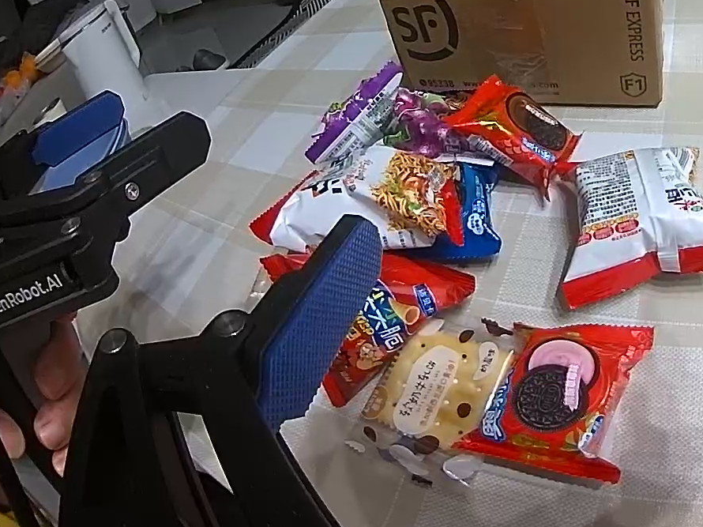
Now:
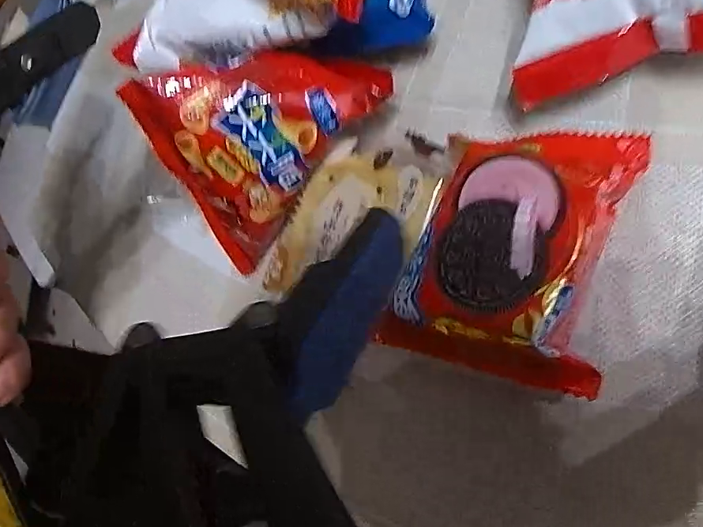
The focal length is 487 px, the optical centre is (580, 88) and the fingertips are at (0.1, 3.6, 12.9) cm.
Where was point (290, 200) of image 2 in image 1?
[389, 356]
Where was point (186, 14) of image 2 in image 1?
[317, 214]
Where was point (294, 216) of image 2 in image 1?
[391, 368]
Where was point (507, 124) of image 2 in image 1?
[554, 317]
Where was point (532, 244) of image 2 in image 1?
[578, 391]
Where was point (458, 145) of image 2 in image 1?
[523, 330]
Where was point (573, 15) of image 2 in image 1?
[604, 250]
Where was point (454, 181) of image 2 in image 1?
[523, 353]
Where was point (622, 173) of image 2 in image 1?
[635, 351]
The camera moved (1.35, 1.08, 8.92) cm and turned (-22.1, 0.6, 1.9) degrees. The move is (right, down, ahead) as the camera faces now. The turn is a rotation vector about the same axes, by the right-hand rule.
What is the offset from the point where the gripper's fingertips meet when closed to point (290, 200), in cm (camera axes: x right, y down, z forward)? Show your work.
In image 1: (389, 356)
Lens distortion: too large to triangulate
Depth by eye ~ 16.1 cm
Right of the camera ~ -11.3 cm
Down from the camera ~ 4.3 cm
From the fingertips = (right, down, depth) - fingertips = (-11.3, 4.3, 16.1) - (0.1, 3.6, 12.9) = (-11.4, 0.7, 3.2) cm
Between the fingers? no
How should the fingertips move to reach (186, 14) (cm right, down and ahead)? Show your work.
In image 1: (317, 214)
Lens distortion: too large to triangulate
Depth by eye ~ 13.6 cm
Right of the camera ~ -14.8 cm
Down from the camera ~ -2.8 cm
From the fingertips = (right, down, depth) - fingertips = (-14.8, -2.8, 13.6) - (0.1, 3.6, 12.9) = (-14.9, -6.4, 0.7) cm
Between the fingers? no
